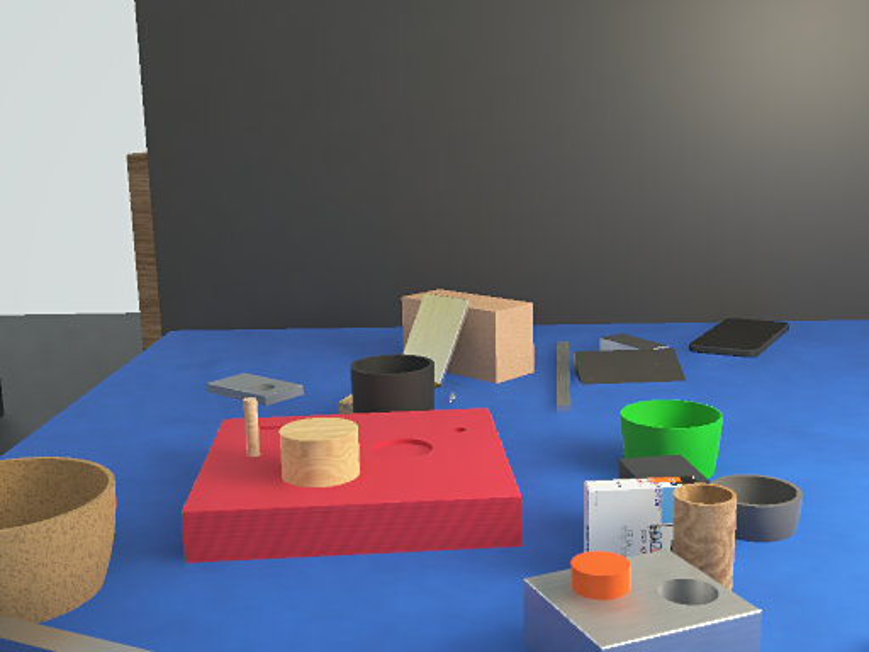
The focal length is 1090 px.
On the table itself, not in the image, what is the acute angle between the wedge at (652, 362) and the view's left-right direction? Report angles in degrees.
approx. 1°
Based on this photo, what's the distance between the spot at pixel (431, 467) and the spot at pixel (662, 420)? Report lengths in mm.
approx. 209 mm
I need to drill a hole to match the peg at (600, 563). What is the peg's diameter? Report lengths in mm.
approx. 29 mm
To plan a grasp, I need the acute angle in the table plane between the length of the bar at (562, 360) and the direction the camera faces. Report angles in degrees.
approx. 7°
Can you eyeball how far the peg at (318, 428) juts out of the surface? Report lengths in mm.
approx. 31 mm
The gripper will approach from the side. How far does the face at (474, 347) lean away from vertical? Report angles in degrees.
approx. 0°
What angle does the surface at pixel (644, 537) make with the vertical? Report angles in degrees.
approx. 0°
